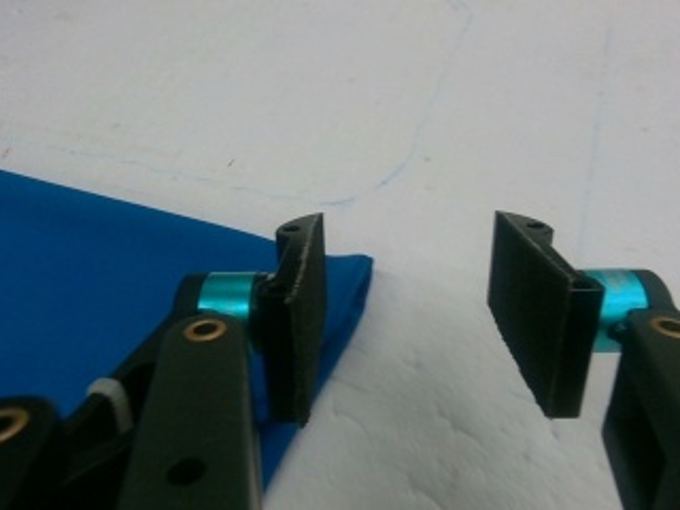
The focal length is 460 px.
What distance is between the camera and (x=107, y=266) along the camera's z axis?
17.6 cm

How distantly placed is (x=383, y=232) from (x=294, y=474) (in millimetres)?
87

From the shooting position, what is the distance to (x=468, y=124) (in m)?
0.20

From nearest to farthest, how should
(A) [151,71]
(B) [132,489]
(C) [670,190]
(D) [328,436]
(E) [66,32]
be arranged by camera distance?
(B) [132,489]
(D) [328,436]
(C) [670,190]
(A) [151,71]
(E) [66,32]

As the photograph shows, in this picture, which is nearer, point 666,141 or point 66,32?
point 666,141

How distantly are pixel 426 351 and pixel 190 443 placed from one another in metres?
0.10

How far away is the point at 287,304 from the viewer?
0.252 feet

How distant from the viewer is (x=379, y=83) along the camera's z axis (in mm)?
227

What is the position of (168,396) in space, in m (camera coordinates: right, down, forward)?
(-0.022, 0.018, 0.059)

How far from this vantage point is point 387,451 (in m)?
0.13

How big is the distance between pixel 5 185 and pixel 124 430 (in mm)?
196

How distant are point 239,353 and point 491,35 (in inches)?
9.29

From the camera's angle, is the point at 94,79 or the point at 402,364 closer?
the point at 402,364

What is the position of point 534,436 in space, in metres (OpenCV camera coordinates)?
(0.053, 0.050, 0.123)

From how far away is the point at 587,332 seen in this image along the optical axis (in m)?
0.08

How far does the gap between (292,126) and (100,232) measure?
3.70 inches

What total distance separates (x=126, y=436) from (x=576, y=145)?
0.19 meters

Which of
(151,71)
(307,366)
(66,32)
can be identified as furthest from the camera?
(66,32)

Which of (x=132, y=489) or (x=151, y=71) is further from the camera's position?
(x=151, y=71)

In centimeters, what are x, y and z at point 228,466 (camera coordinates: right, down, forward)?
(-1.2, 2.2, 4.9)

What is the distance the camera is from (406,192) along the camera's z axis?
0.18 metres

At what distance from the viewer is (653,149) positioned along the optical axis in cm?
17.6

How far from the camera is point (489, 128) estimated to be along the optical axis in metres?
0.20
